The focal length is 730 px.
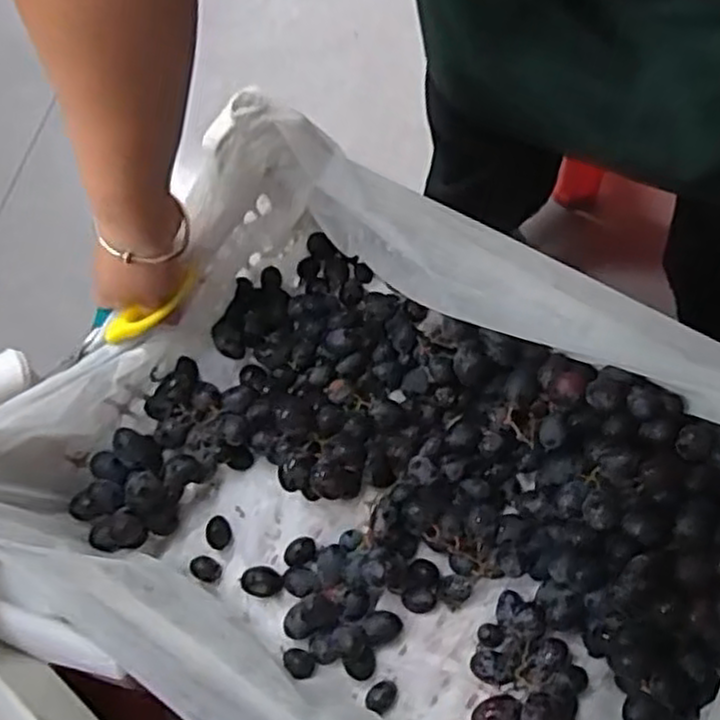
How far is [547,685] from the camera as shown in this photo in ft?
1.542

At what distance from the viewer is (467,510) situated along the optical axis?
0.529m

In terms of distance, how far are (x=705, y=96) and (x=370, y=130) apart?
2.755ft

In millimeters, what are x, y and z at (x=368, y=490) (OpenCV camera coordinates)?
(8, 105, 583)

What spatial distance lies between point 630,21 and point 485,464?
35.8cm

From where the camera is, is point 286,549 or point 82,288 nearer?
point 286,549

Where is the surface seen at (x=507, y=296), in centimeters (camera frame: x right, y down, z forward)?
(10.4, -4.4, 50.3)

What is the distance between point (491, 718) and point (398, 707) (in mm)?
97

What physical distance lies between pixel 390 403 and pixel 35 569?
27.2 cm

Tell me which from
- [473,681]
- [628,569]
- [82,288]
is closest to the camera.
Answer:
[628,569]

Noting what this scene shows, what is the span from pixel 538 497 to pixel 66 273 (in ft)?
3.441

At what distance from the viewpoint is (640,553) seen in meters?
0.451

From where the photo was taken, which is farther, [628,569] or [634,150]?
[634,150]

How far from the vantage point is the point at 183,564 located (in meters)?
0.601

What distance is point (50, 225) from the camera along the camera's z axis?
1.361 metres

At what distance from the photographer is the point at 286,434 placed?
584 millimetres

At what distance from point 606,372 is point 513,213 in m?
0.517

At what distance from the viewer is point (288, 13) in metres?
1.368

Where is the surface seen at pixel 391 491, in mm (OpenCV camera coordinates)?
(27, 105, 576)

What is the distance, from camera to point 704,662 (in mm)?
454

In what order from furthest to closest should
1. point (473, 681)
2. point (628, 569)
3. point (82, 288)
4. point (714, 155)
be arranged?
1. point (82, 288)
2. point (714, 155)
3. point (473, 681)
4. point (628, 569)

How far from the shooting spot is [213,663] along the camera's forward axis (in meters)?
0.471
